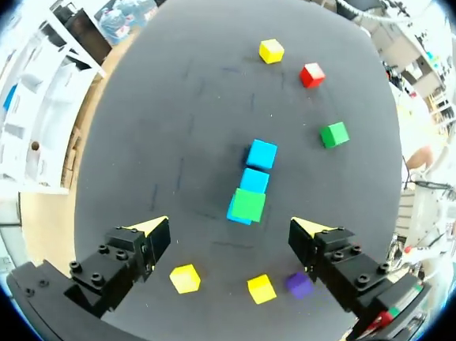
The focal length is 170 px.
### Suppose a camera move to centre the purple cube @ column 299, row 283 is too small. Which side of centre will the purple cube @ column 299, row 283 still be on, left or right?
right

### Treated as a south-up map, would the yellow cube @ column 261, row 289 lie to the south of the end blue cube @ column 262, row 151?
no

